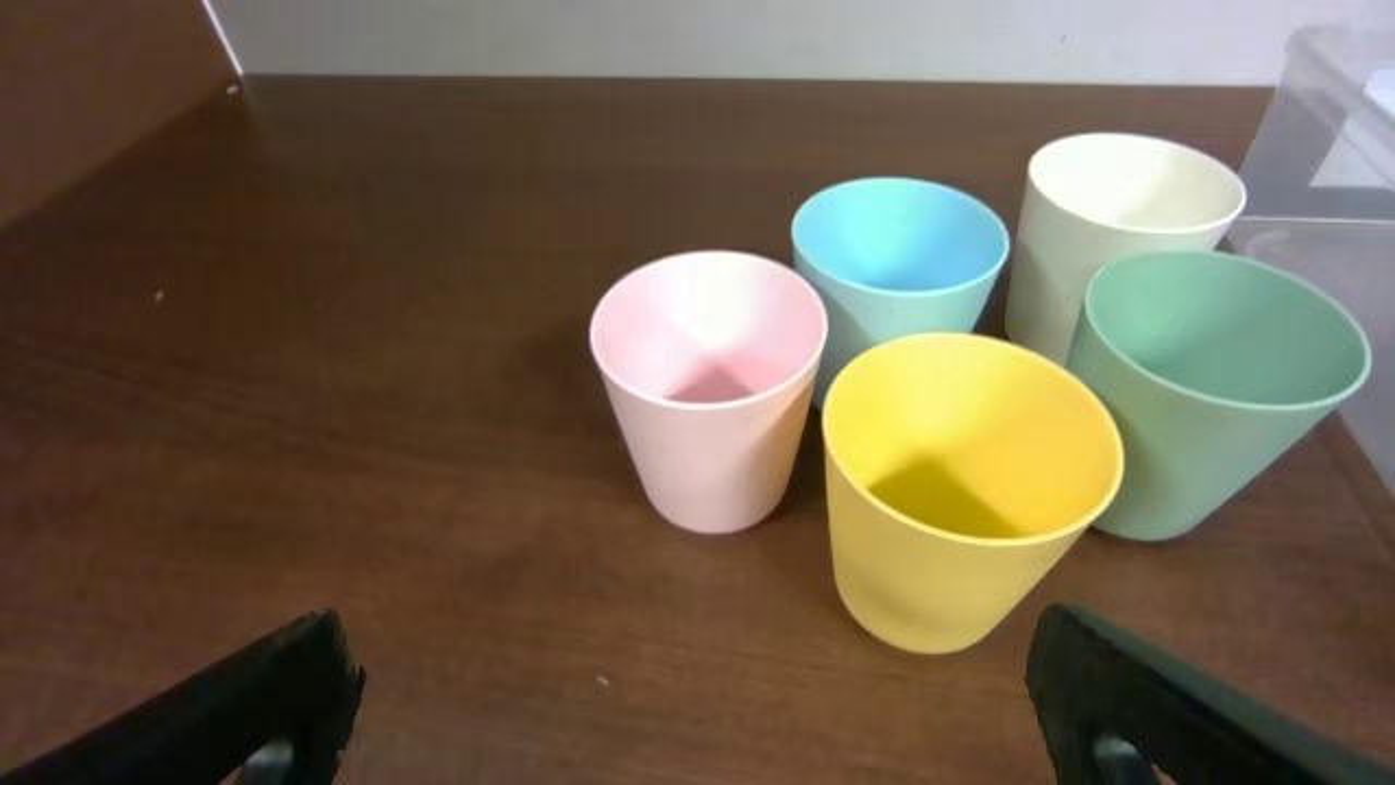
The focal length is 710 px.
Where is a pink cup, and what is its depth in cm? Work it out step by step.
Location: (709, 323)
Edges: (662, 514), (728, 251)
Apparent size = √((728 − 662)² + (514 − 251)²) = 271 px
True size ≈ 9.9 cm
Depth = focal length × true size ÷ apparent size = 710 × 9.9 ÷ 271 = 25.9 cm
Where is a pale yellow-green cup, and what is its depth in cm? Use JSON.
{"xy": [971, 435], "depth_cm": 23.2}
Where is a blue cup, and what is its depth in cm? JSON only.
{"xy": [899, 238], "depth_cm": 29.3}
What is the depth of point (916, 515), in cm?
25.6
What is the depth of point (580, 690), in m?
0.230
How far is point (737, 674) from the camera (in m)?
0.230
